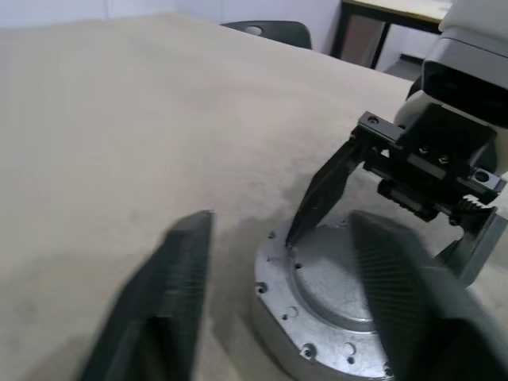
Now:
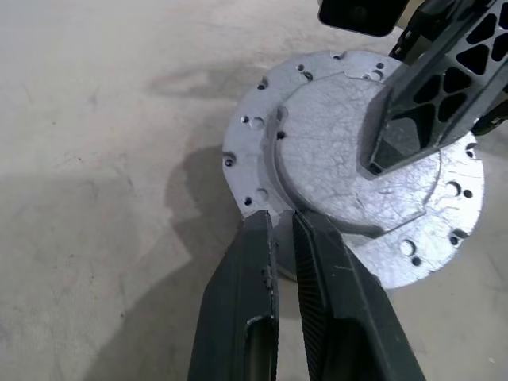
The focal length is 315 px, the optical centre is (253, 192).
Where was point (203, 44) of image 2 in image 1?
[241, 152]
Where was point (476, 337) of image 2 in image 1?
out of view
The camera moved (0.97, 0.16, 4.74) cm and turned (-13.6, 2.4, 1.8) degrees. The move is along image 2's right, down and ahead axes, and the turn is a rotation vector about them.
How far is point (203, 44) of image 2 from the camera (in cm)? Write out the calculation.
In image 1: (241, 152)
Lens distortion: small
With the camera's turn undone = (241, 152) rotated by (13.6, -2.4, -1.8) degrees = (224, 73)
Parallax in y = 73 − 44 = 29 px
Pixels from centre = 73 − 192 = -119 px
Depth = (focal length × move down − pixels from centre × move ahead) ÷ parallax = (315 × 0.16 − (-119) × 4.74) ÷ 29 = (50.4 − (-564.06)) ÷ 29 = 614.46 ÷ 29 = 21.2 cm
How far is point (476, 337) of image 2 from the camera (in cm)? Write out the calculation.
In image 1: out of view, so can't triangulate
Depth by eye ≈ 11.8 cm
